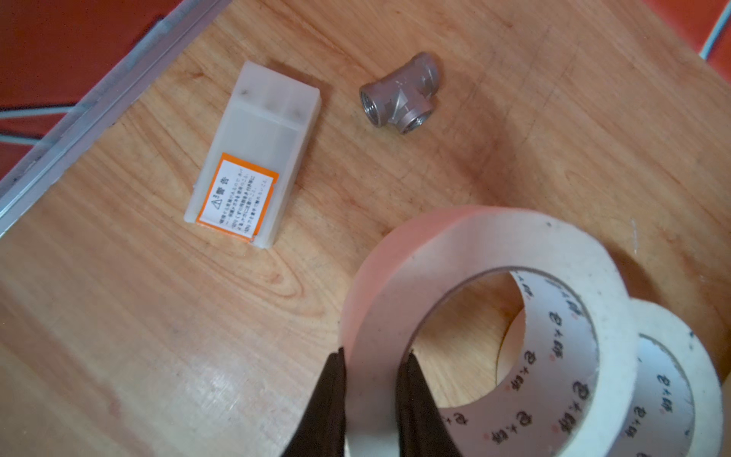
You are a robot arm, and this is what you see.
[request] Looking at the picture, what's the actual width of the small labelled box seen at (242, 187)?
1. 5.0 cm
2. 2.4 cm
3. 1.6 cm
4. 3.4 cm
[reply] 1
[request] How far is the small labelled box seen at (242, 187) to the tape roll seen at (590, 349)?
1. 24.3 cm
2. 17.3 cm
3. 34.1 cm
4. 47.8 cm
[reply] 2
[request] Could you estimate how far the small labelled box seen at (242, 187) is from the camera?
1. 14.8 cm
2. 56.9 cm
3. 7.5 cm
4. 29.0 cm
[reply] 1
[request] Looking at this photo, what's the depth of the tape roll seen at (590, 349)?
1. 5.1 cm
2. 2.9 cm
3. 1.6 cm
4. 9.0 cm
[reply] 4
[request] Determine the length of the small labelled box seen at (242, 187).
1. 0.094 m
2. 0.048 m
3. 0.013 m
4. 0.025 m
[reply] 1
